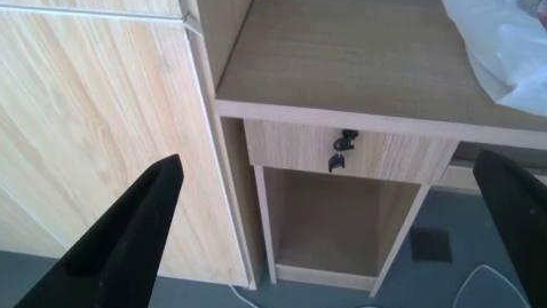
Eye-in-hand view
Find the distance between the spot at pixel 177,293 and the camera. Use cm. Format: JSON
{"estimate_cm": 97.2}
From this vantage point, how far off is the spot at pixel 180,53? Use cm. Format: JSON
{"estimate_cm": 40.9}
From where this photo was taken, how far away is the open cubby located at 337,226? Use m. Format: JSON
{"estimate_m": 0.951}
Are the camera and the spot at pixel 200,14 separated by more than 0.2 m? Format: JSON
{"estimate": true}
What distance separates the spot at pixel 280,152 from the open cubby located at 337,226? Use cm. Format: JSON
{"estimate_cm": 47.8}
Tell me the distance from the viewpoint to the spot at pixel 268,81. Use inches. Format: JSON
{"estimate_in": 19.0}
